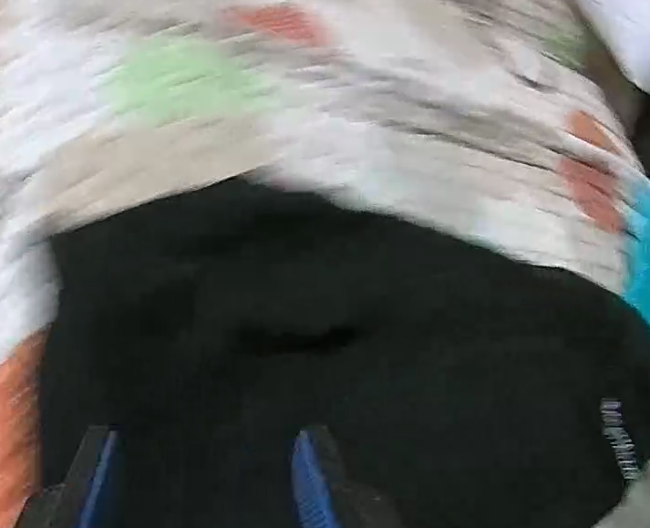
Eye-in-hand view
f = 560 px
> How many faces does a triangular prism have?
A triangular prism has five faces.
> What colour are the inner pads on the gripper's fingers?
Blue
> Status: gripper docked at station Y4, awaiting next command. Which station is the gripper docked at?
Station Y4
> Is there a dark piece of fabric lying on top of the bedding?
Yes, a dark piece of fabric is lying on the bedding.
> Figure out the depth difference between the patterned quilt located at (213, 81) and the closer spot at (199, 249)
[cm]
8.6
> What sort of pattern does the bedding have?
Multicoloured patches on a pale background
> If I'm looking through this camera, how far away is the spot located at (332, 355), in cm?
23.3
